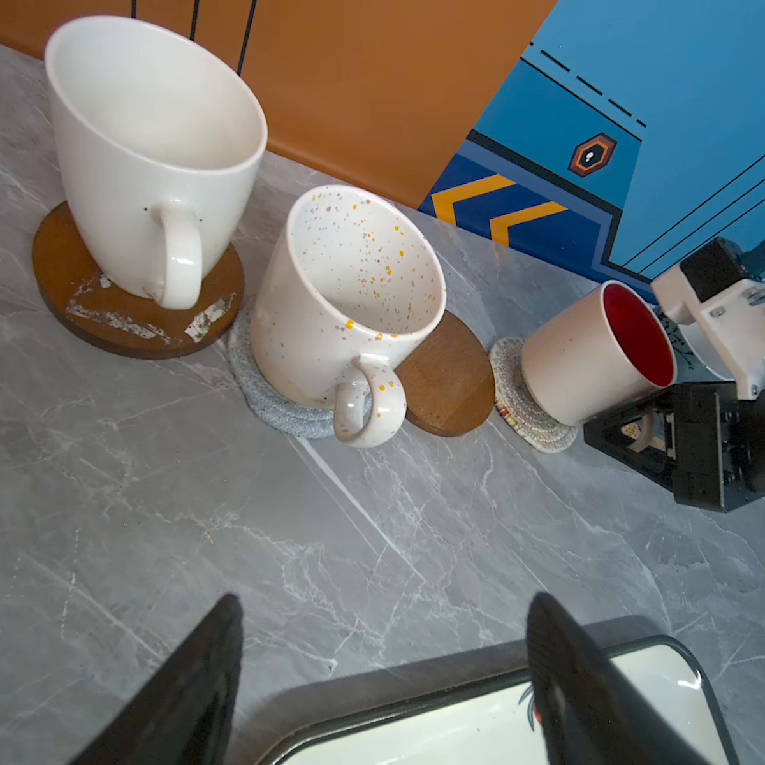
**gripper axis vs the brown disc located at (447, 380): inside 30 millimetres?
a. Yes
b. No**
b

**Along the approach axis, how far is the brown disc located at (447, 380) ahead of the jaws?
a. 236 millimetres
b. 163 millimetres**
a

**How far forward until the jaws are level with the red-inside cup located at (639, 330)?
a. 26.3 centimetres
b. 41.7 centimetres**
a

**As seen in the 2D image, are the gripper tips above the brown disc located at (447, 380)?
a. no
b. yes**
a

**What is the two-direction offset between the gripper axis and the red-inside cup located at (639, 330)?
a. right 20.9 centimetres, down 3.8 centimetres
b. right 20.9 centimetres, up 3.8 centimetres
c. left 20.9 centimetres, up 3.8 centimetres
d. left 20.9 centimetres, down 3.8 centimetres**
a

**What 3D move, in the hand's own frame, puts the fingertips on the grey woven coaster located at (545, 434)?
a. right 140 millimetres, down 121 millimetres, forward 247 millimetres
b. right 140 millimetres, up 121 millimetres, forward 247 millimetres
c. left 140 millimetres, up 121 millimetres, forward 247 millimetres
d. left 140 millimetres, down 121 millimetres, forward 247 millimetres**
a

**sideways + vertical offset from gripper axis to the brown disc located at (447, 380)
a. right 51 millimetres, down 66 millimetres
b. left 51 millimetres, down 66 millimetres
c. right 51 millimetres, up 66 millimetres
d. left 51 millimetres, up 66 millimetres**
a

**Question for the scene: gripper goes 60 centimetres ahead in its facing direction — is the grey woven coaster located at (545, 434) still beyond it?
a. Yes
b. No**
b

